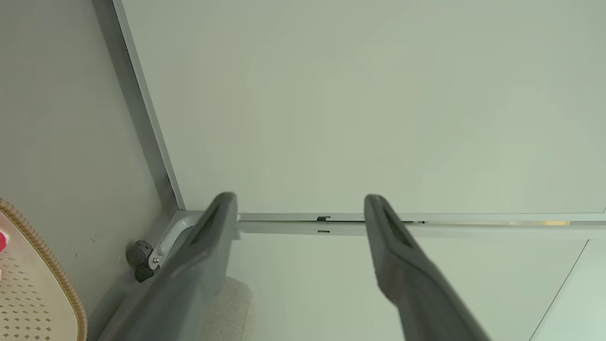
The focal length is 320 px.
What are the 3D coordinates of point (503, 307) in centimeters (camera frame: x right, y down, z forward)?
(67.3, 45.7, 102.9)

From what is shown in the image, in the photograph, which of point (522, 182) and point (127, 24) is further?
point (522, 182)

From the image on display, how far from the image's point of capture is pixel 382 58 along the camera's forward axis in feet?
2.437

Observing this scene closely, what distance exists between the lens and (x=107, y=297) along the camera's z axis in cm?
71.3

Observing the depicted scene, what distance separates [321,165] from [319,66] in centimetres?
24.5

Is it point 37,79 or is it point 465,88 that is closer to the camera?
point 37,79

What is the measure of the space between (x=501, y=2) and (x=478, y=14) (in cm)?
4.7

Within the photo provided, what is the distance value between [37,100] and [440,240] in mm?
1015

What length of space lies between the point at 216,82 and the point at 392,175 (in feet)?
1.631

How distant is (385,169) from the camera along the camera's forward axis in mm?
856

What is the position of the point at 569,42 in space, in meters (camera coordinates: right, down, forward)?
(0.569, -0.274, 0.710)

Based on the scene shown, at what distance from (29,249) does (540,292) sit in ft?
4.293

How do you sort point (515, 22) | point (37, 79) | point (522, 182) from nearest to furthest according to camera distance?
point (37, 79) → point (515, 22) → point (522, 182)

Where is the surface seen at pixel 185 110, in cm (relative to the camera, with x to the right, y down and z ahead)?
(-28.9, -14.7, 80.3)

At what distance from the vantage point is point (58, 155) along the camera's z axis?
62.0cm

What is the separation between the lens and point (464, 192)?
87.6 cm

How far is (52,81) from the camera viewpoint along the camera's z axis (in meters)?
0.625

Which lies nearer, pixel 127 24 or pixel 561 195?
pixel 127 24

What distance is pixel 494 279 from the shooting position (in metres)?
0.978

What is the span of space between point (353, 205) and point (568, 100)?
558 mm

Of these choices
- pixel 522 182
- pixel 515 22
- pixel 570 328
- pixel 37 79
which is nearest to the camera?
pixel 37 79

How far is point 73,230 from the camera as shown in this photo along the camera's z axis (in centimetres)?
63.6

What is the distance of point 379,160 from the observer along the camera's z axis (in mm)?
845
